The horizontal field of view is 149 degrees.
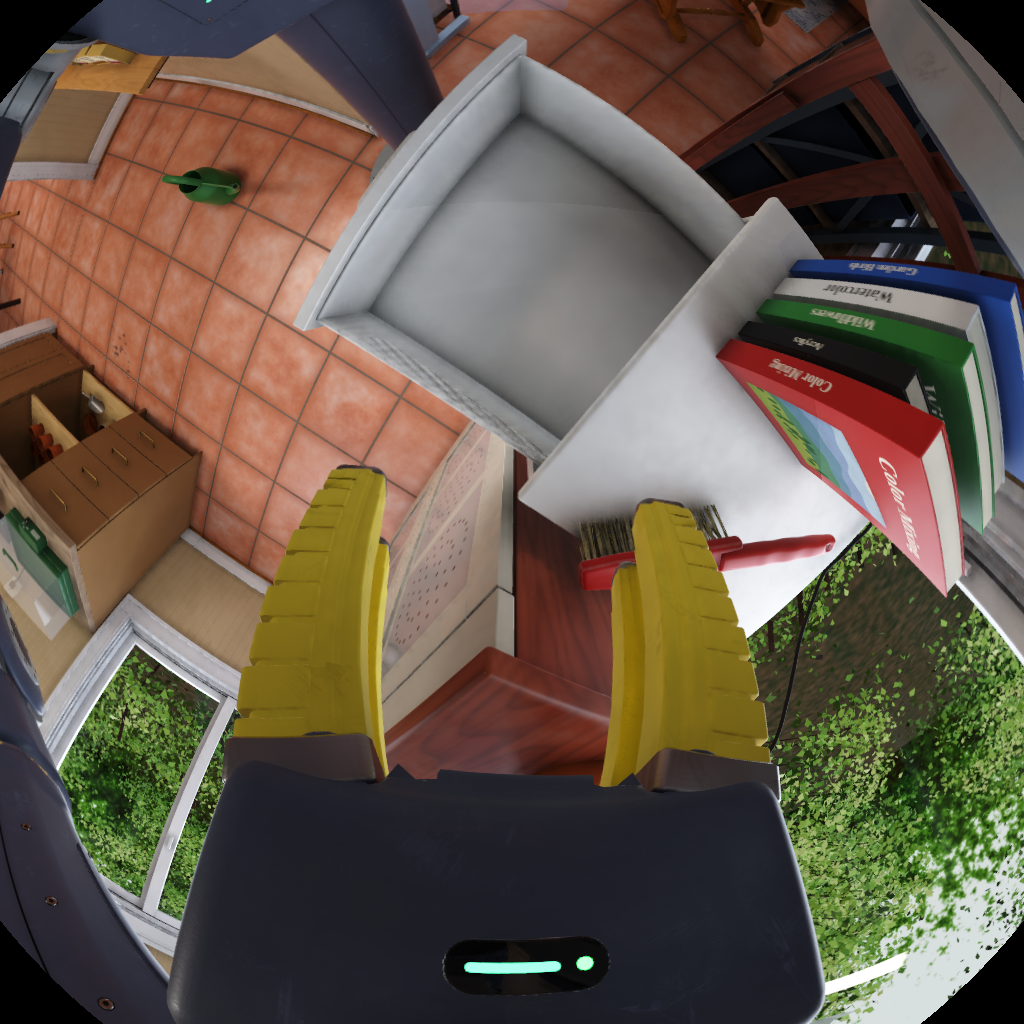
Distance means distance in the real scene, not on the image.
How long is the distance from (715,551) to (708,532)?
0.099 ft

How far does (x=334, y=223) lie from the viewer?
1020 mm

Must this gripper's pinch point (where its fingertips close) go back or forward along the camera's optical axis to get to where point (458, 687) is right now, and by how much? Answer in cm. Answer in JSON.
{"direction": "forward", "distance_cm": 9.6}

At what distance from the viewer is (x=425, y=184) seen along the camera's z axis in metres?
0.294

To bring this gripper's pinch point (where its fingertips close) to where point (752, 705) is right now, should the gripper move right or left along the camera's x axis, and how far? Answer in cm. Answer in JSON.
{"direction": "right", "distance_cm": 5.0}

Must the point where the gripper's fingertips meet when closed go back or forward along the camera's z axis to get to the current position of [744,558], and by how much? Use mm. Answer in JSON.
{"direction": "forward", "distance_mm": 180}

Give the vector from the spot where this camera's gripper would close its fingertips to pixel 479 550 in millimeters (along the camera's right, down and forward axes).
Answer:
(-34, 33, 288)

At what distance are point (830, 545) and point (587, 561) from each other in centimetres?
26.6

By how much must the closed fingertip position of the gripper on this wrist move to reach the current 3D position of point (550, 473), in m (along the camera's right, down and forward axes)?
(0.037, -0.045, 0.214)

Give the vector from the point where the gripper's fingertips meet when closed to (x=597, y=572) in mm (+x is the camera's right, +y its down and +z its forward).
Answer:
(78, 44, 197)

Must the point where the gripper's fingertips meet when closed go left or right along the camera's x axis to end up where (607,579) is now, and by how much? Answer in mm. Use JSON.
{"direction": "right", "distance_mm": 88}

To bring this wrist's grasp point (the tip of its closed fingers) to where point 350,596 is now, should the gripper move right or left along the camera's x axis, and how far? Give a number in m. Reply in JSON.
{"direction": "left", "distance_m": 0.034}

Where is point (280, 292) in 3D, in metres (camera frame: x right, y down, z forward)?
(-0.860, -0.815, 1.133)

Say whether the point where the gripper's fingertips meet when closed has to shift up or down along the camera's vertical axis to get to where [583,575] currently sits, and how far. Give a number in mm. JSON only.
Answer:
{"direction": "down", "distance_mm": 47}

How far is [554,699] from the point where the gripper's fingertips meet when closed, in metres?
0.153

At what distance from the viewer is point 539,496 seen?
37.3cm

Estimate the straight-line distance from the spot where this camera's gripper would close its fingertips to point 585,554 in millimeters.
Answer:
232

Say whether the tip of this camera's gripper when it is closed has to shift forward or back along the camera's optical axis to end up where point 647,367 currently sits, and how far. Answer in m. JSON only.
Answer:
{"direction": "forward", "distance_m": 0.162}

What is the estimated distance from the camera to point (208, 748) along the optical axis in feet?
3.461

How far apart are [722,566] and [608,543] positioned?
113 mm
